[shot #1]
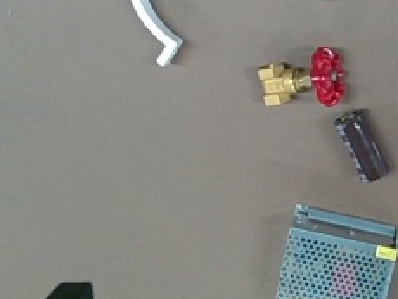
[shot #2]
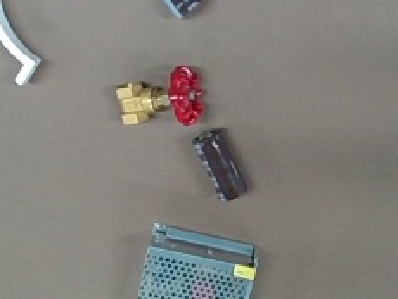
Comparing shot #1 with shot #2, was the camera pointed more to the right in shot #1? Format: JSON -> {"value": "no"}
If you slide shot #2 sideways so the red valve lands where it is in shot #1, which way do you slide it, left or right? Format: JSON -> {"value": "right"}
